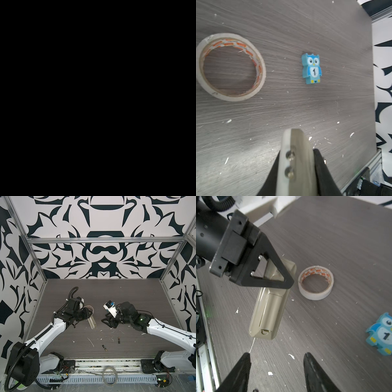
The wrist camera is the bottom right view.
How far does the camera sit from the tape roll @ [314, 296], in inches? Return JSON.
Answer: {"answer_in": 11.5}
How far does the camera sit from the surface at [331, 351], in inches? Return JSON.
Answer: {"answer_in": 9.9}
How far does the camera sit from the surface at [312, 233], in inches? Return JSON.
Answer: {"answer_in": 17.1}
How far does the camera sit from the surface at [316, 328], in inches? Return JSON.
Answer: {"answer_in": 10.9}
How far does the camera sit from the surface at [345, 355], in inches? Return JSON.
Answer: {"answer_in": 9.7}
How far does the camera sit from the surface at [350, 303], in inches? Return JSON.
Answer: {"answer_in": 11.6}
